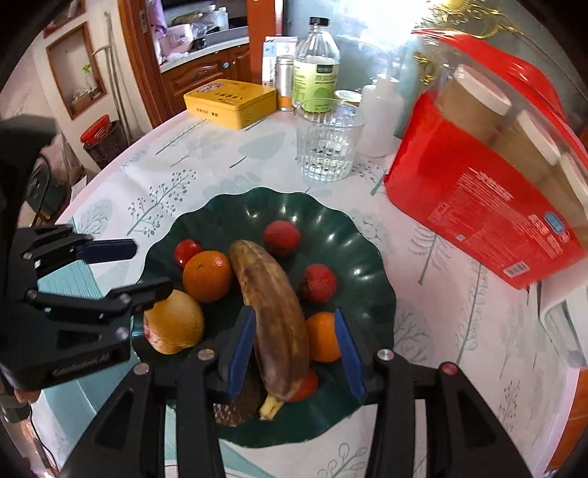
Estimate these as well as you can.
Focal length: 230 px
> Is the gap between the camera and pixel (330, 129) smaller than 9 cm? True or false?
false
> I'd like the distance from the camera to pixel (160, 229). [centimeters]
23.8
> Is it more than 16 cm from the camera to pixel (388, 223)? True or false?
true
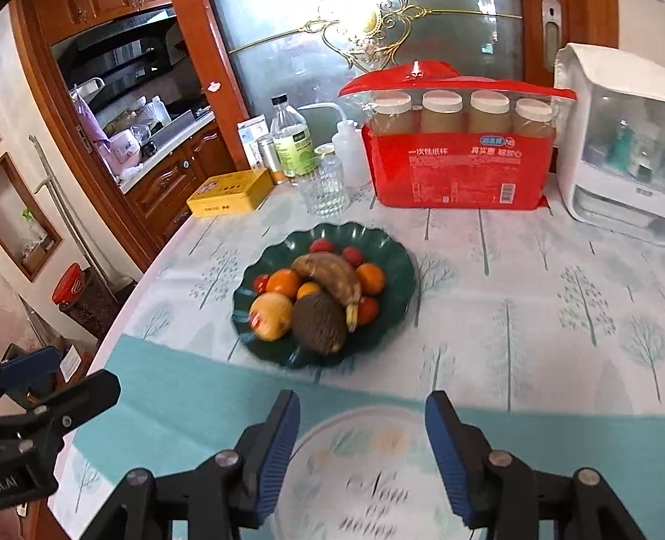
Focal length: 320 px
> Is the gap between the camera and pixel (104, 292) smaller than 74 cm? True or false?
false
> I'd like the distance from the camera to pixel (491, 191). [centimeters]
43.8
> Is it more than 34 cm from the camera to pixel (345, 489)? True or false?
false
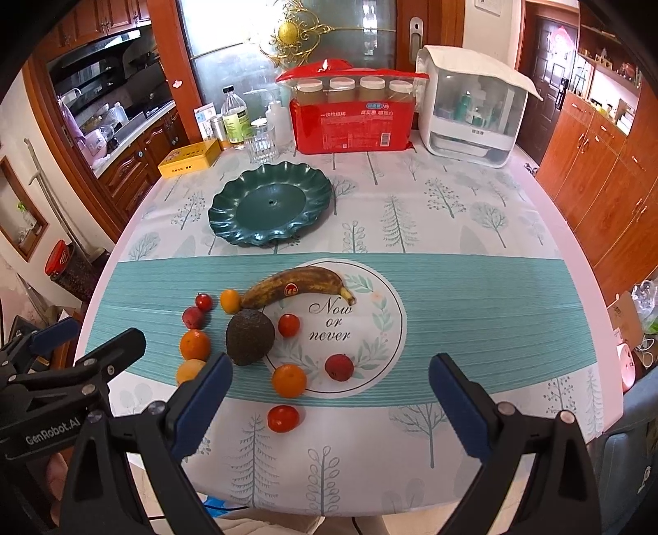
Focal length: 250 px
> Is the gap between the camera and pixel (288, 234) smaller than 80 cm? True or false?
true
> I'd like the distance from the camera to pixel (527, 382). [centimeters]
25.7
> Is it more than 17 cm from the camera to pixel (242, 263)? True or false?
true
